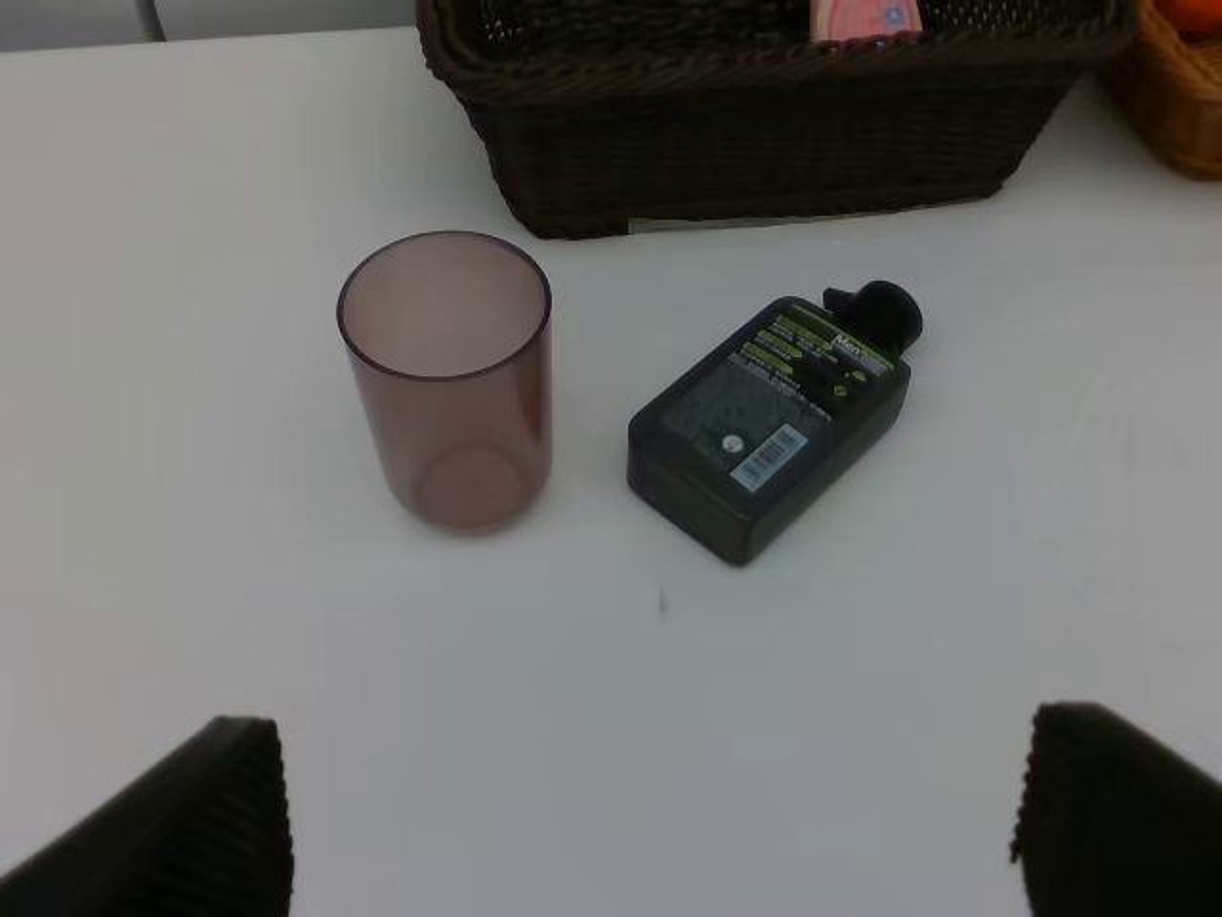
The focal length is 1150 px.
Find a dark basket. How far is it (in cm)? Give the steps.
Location: (764, 136)
Edges: (468, 119), (1049, 119)
Span in the image = 1049 - 468 = 581 px
Real span: about 25.3 cm
Distance from the camera = focal length * real span / span in the image = 1150 * 25.3 / 581 = 50.1 cm
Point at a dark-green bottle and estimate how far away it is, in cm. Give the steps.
Location: (768, 425)
Edges: (722, 342), (845, 471)
Span in the image = sqrt((845 - 722)^2 + (471 - 342)^2) = 178 px
Real span: about 7.0 cm
Distance from the camera = focal length * real span / span in the image = 1150 * 7.0 / 178 = 45.2 cm
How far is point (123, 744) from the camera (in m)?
0.381
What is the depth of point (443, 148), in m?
0.581
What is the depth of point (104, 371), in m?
0.480
